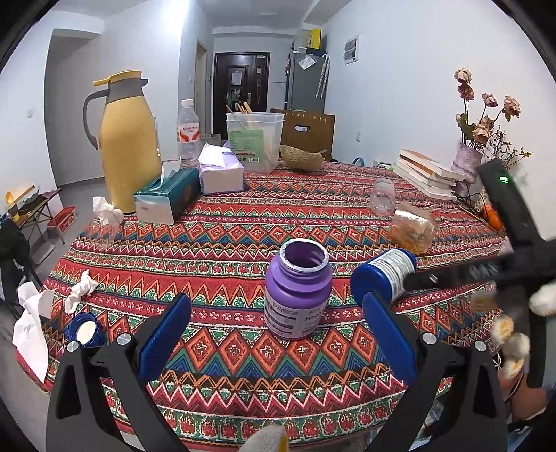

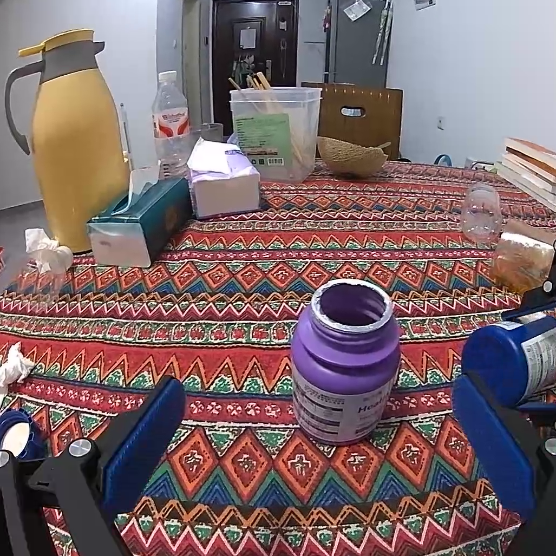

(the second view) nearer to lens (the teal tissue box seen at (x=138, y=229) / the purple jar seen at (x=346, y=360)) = purple jar
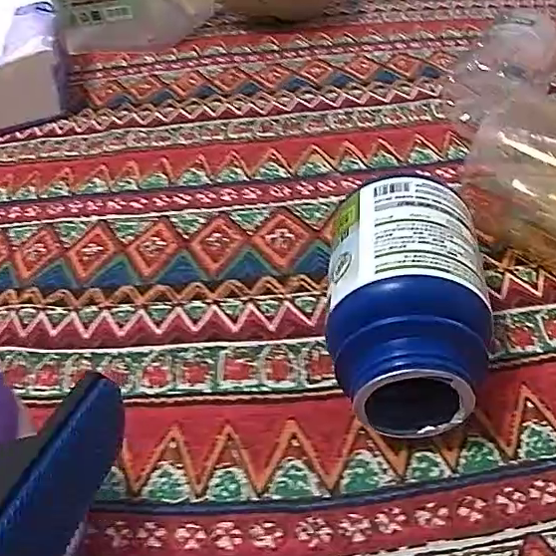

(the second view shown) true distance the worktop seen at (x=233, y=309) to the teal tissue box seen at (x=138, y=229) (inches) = 5.8
